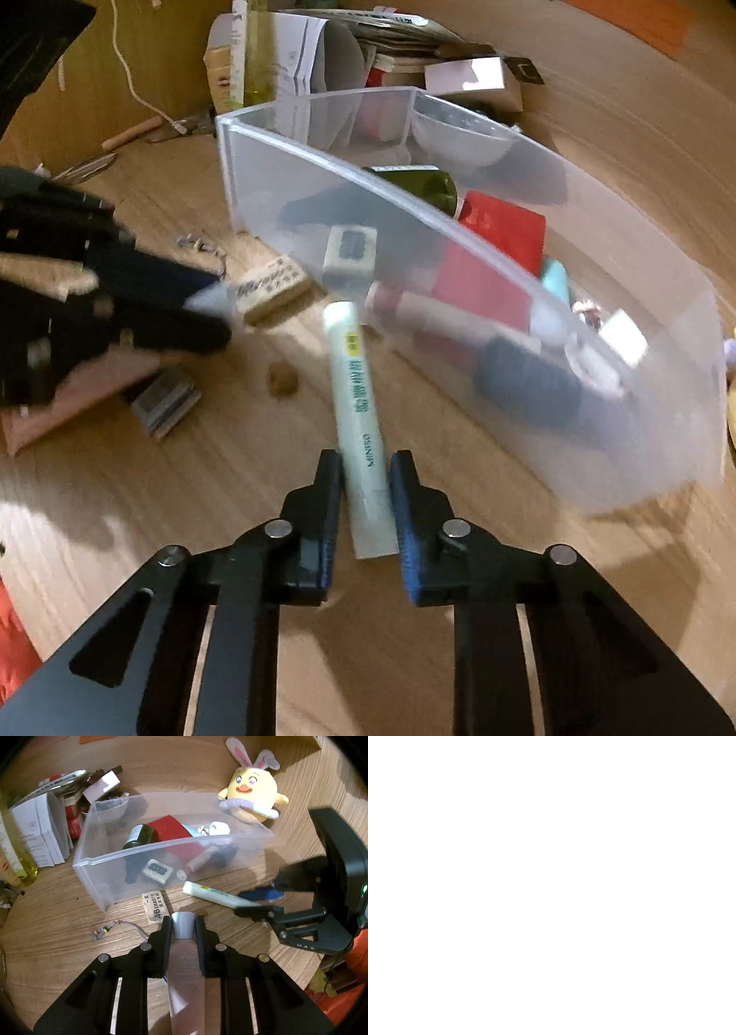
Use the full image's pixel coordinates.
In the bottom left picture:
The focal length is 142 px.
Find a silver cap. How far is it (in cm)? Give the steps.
Location: (183, 927)
Edge pixels: (183, 911), (183, 939)
Span in the image = 939 - 911 = 28 px
Actual span ≈ 2.3 cm
Distance = focal length × actual span / span in the image = 142 × 2.3 / 28 = 11.7 cm
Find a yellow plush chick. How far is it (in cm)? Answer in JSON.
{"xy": [252, 796], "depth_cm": 27.7}
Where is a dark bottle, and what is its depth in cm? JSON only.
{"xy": [138, 837], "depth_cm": 16.8}
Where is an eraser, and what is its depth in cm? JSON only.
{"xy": [155, 907], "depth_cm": 15.2}
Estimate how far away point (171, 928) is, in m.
0.11
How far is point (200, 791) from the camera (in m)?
0.36
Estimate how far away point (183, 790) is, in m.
0.34
